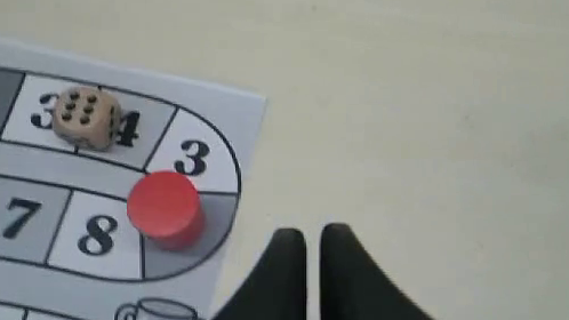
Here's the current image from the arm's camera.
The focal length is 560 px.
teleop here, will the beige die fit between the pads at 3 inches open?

yes

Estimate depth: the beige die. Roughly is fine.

roughly 12 inches

